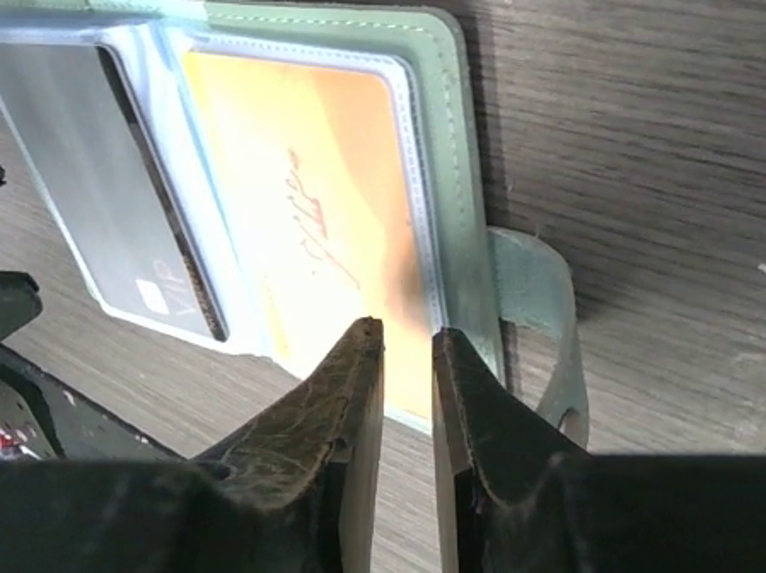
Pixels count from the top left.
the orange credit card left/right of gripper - left
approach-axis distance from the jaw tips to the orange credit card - 1 inch
